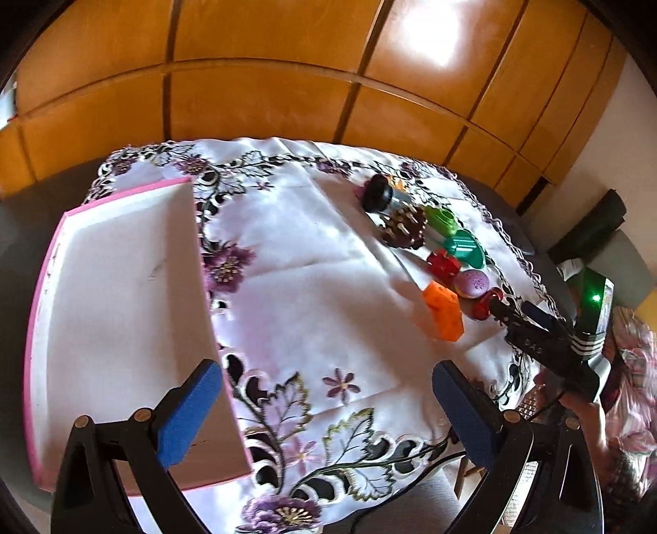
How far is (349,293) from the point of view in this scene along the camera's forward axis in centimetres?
24.6

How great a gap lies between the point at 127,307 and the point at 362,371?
213 millimetres

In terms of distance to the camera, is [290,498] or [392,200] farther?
[392,200]

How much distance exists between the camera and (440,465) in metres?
0.16

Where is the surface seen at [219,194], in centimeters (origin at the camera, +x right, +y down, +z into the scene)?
(-13.9, -12.1, 29.0)

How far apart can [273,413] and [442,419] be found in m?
0.15

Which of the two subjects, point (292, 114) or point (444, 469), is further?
point (292, 114)

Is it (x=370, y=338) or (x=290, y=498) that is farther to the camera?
(x=370, y=338)

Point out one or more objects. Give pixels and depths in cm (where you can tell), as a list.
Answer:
- dark tabletop [16,230]
- white floor [115,312]: 16.3 cm

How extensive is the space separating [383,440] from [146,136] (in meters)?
0.61

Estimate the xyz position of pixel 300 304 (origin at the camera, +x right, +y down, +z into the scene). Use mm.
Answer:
(-23, 15, 223)

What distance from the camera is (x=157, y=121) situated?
1.073 ft

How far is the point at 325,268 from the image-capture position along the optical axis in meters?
0.26

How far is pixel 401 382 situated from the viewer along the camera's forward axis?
201 millimetres

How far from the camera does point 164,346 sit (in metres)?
0.17

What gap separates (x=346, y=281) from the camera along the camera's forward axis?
25.4 centimetres

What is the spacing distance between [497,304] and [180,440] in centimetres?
30.7

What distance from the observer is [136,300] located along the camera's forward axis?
17.7 centimetres
